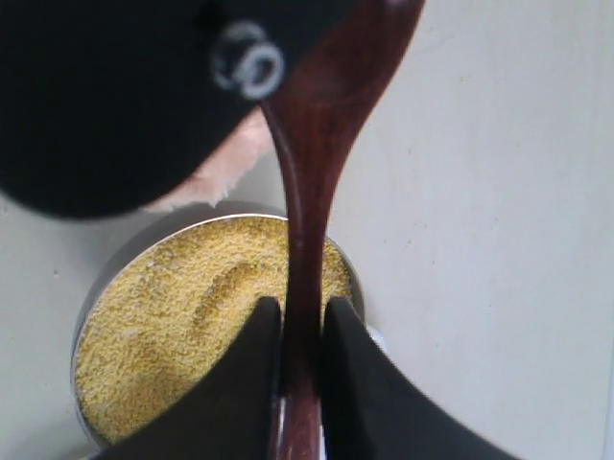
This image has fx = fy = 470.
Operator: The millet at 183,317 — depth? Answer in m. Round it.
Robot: Roughly 0.23 m from the viewpoint.
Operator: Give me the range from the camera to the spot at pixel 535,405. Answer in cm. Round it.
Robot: Approximately 48 cm.
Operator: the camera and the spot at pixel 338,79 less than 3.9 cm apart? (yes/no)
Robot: No
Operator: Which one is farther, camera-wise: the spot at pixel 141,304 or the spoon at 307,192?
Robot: The spot at pixel 141,304 is more distant.
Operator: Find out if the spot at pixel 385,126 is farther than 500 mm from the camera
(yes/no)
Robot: No
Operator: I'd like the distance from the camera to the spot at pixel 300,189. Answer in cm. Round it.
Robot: About 10 cm.
